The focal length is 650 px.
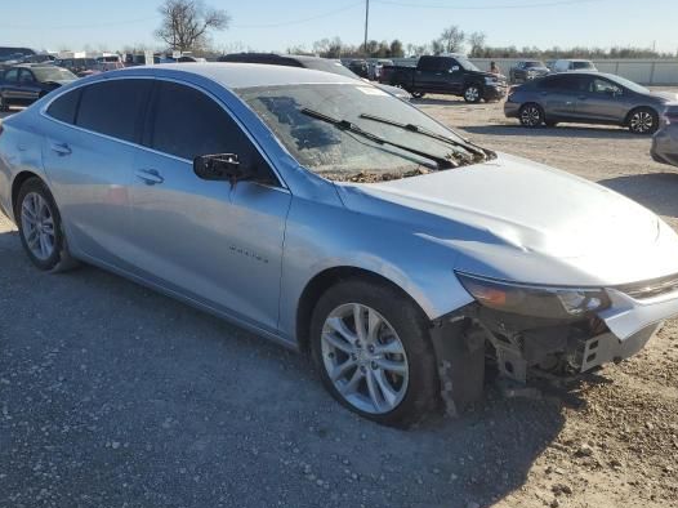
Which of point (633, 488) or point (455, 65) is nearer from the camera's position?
point (633, 488)

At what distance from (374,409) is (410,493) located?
52 centimetres

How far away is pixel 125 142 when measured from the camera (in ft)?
14.2

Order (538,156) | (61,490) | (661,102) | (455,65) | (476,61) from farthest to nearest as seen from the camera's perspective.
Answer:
(476,61) → (455,65) → (661,102) → (538,156) → (61,490)

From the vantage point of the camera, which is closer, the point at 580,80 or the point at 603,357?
the point at 603,357

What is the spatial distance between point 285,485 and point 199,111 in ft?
7.48

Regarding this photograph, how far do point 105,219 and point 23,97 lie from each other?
18.2m

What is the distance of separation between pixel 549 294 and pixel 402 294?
65cm

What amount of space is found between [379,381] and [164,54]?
44958 millimetres

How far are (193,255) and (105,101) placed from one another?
5.21 ft

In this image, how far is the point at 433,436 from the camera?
320cm

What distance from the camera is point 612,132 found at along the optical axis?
17171 mm

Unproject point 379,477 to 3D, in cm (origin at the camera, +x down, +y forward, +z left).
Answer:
(100, 291, -18)

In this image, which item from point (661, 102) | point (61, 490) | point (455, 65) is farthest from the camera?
point (455, 65)

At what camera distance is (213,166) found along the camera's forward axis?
3475 millimetres

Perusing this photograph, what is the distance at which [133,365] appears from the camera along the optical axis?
386 cm

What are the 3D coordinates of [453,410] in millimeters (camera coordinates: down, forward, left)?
(731, 3046, -531)

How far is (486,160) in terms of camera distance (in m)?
4.31

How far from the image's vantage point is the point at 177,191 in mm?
3896

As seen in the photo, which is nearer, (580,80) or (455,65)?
(580,80)

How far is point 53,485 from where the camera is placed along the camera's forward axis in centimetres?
278

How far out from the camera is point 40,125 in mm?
5103

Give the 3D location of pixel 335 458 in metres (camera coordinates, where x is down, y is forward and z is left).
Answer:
(0.96, 3.04, 0.02)
